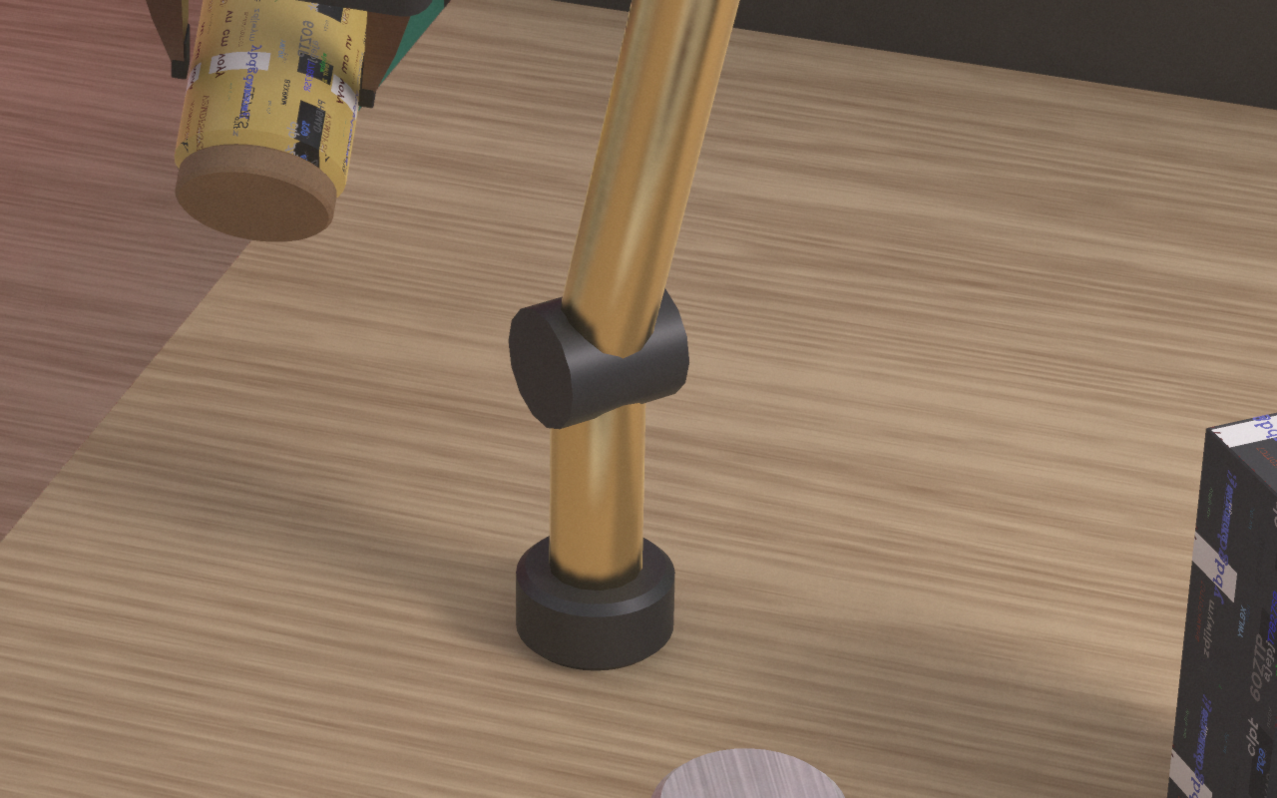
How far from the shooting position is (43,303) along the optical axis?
345.4 cm

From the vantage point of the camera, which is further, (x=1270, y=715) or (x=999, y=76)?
(x=999, y=76)

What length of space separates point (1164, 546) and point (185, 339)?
49.9cm

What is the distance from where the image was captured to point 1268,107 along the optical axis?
2.227 meters

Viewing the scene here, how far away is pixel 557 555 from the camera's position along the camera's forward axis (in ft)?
5.718

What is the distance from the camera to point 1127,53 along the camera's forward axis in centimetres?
223.7

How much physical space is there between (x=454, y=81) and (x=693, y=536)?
48.1 centimetres

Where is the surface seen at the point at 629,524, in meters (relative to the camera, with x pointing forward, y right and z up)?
(1.731, -0.004, -0.054)

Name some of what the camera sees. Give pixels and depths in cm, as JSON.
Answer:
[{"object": "jar", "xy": [269, 117], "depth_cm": 187.9}]

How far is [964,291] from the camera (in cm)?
204.4

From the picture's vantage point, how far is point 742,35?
229.6 cm

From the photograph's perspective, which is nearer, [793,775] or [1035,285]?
[793,775]

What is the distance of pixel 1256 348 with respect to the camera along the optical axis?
6.562 ft

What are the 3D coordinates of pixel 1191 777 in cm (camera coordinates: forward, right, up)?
(164.0, 22.6, -15.5)

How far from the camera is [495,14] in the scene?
2314 mm

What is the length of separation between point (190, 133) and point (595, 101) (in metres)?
0.382

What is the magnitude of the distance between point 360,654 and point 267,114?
0.916 ft

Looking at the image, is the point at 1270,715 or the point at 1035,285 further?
the point at 1035,285
